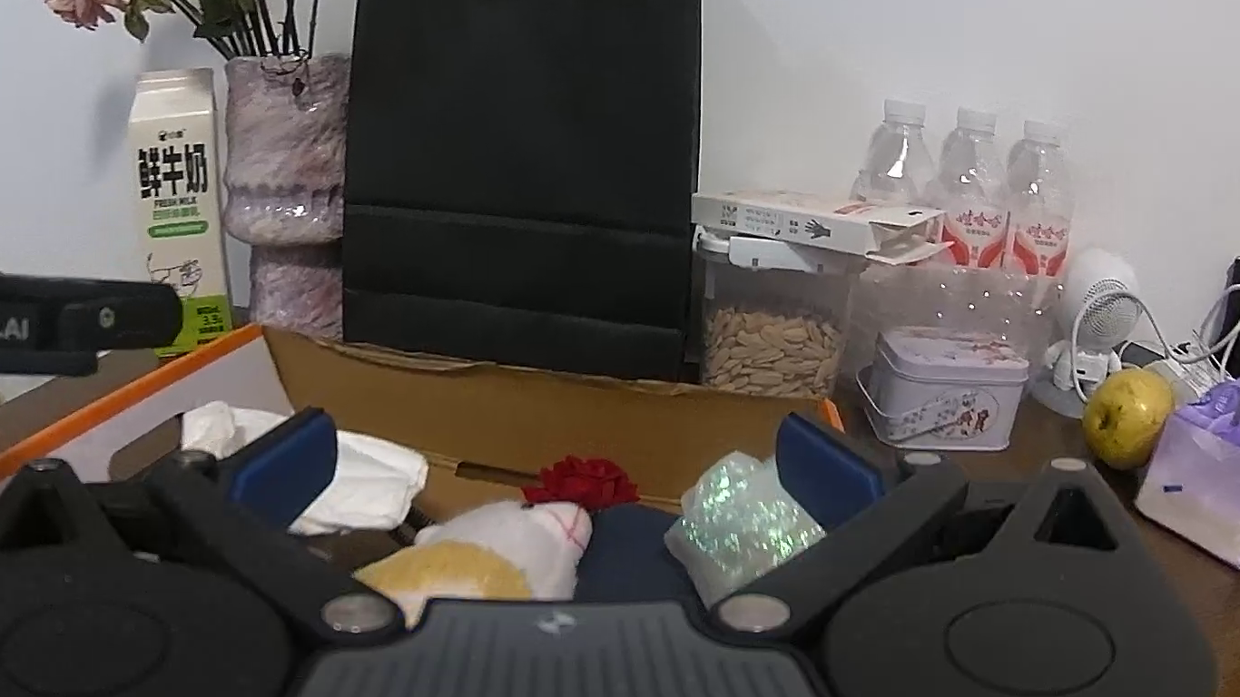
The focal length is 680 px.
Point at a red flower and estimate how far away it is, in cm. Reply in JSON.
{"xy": [579, 480], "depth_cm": 30.5}
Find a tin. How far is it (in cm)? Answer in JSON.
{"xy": [943, 387], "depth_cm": 37.7}
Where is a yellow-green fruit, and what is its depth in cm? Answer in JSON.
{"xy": [1127, 416], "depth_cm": 30.9}
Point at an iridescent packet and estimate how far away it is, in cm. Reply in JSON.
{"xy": [743, 519], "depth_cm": 19.6}
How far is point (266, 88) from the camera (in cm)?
45.9
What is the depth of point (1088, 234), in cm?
44.3
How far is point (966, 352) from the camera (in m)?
0.39
